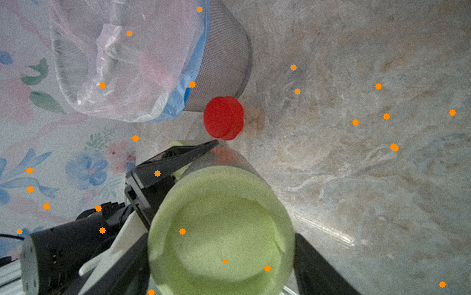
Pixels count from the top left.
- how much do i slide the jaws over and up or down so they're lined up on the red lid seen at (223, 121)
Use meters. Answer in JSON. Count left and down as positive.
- {"left_m": 0.006, "down_m": -0.001}
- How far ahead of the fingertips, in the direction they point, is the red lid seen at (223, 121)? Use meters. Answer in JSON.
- {"answer_m": 0.200}
